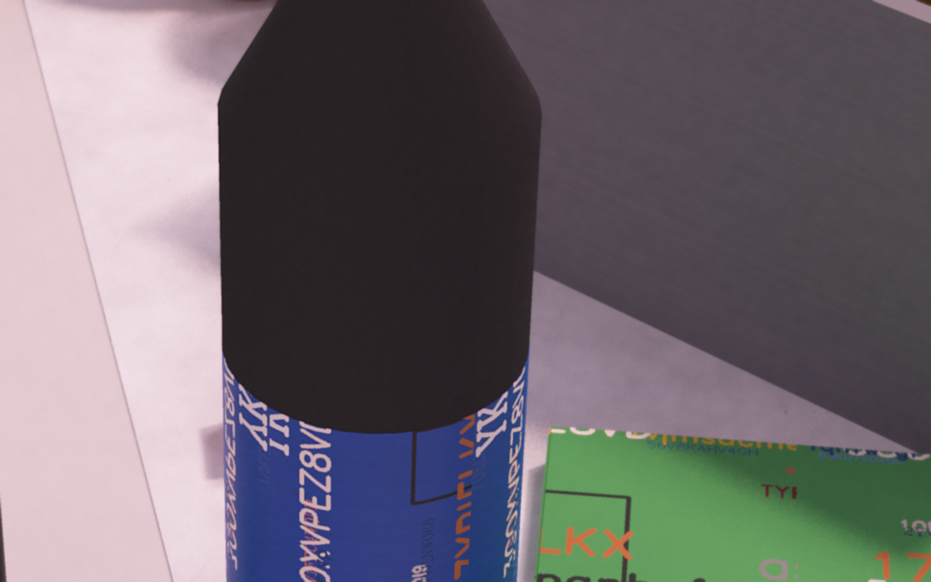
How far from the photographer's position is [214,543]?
3.386ft

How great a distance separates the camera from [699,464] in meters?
1.049

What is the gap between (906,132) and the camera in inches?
40.20

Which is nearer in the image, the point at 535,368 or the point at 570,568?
the point at 570,568

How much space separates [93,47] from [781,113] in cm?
36.1

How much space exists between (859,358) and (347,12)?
0.356 m

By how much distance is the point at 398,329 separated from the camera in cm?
81.4

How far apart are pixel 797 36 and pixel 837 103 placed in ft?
0.087

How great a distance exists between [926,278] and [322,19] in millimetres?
330

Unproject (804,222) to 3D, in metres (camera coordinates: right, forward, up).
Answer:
(0.119, 1.069, 0.024)

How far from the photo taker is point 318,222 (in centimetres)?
79.6

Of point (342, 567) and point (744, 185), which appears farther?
point (744, 185)

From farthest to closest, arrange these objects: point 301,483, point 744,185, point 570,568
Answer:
point 744,185 → point 570,568 → point 301,483

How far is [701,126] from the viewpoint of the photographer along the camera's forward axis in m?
1.079

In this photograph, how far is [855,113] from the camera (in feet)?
3.384

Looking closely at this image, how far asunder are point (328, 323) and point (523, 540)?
0.799 ft

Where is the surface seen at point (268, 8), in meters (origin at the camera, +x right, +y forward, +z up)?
(-0.086, 1.323, 0.123)

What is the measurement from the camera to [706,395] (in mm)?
1108

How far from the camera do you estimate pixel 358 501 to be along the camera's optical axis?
33.38 inches

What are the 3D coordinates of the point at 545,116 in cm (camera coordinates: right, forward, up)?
(3.0, 112.6, 6.5)

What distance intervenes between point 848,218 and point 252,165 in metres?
0.317

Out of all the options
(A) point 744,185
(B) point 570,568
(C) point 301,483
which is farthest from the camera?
(A) point 744,185

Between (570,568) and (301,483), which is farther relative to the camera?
(570,568)
